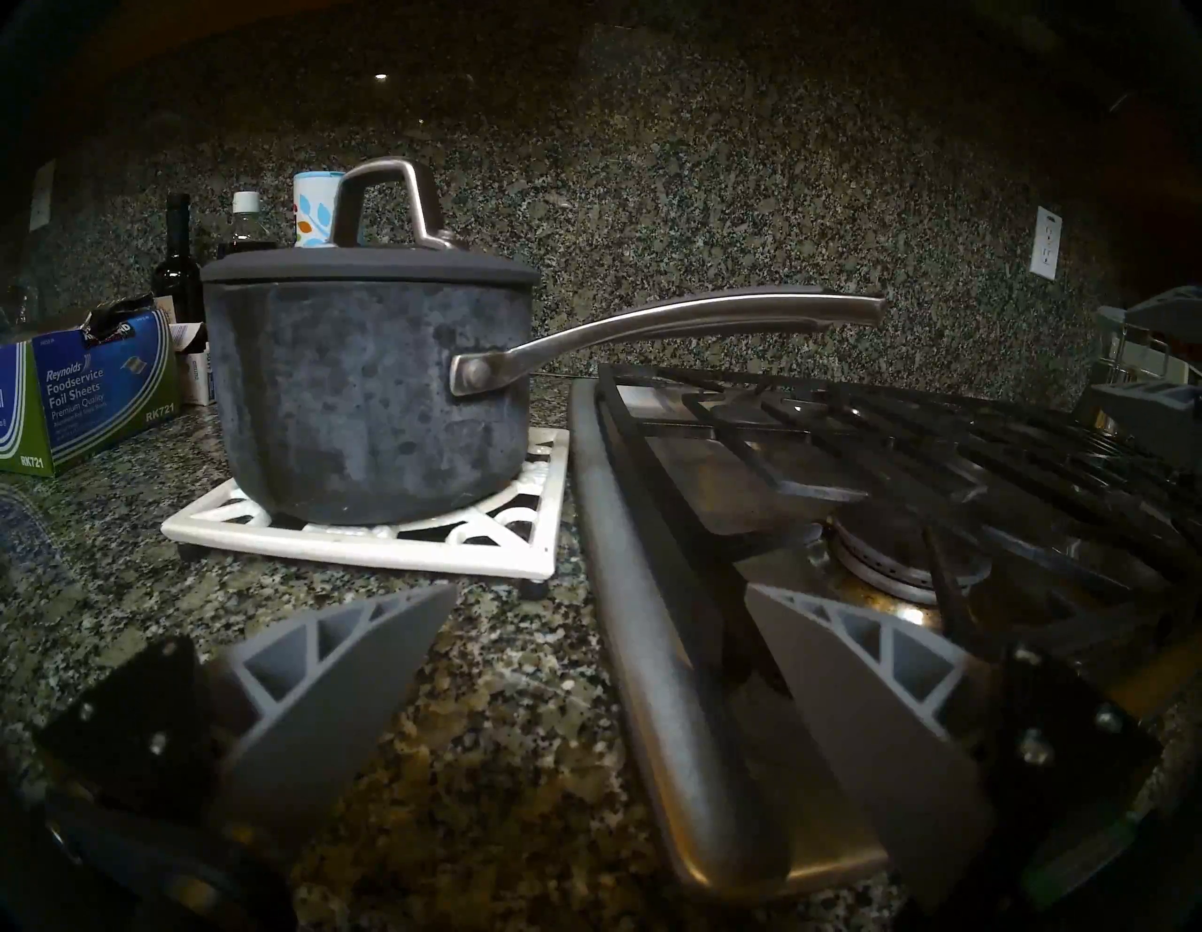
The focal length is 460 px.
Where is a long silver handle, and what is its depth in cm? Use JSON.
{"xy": [749, 308], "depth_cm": 17.0}
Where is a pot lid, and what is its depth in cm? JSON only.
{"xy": [360, 263], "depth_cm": 13.8}
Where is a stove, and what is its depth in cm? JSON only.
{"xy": [774, 506], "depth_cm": 23.1}
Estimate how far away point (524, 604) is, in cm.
17.9
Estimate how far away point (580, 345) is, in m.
0.186
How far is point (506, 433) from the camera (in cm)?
20.5
